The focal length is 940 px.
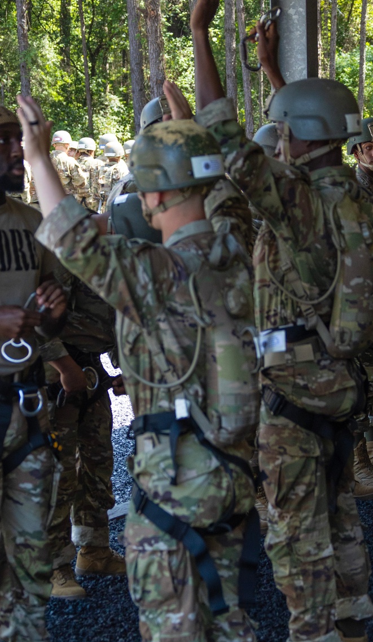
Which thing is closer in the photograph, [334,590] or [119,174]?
[334,590]

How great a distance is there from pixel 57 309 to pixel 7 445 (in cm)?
55

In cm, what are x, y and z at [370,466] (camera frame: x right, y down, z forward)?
(134, 106, 687)

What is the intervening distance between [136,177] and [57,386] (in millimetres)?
2066

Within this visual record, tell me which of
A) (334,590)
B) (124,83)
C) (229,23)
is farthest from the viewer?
(124,83)

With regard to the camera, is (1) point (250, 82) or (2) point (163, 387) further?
(1) point (250, 82)

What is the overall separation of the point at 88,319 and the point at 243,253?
1771 mm

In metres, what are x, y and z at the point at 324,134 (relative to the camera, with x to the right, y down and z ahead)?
(0.53, -0.72, 3.67)

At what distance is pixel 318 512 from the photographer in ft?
11.8

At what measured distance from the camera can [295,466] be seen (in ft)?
11.7

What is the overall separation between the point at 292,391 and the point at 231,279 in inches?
28.0

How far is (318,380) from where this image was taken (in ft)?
11.9

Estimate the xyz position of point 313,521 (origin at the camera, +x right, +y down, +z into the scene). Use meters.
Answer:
(0.48, 0.76, 3.56)

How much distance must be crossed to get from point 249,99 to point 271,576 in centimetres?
2355

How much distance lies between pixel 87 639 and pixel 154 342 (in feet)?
6.63

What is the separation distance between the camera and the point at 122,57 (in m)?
43.6

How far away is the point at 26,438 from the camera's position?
141 inches

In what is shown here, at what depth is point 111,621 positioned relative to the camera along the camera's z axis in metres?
4.55

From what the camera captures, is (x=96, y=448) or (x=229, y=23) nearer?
(x=96, y=448)

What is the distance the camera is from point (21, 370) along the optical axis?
3.57 meters

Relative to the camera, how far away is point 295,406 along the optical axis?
11.8 feet

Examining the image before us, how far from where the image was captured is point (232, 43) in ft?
86.4

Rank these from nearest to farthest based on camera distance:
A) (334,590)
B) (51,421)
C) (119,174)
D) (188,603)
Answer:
(188,603) → (334,590) → (51,421) → (119,174)
